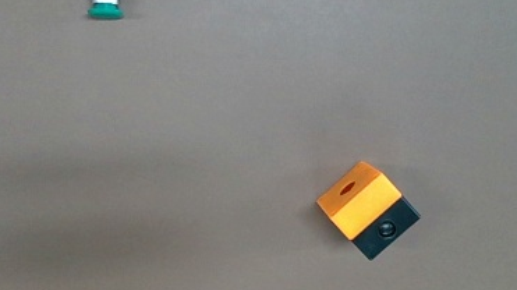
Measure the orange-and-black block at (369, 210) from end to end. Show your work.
True size ≈ 8.7 cm
Edges: (341, 179), (395, 239)
Size in the image = √((395 - 341)² + (239 - 179)²) = 81 px
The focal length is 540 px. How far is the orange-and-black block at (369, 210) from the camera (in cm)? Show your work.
Depth = focal length × true size / size in the image = 540 × 8.7 / 81 = 58.0 cm
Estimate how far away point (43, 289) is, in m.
0.655
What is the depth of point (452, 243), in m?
0.641
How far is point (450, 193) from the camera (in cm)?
63.2
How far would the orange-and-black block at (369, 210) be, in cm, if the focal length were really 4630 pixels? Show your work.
Depth = focal length × true size / size in the image = 4630 × 8.7 / 81 = 497.3 cm
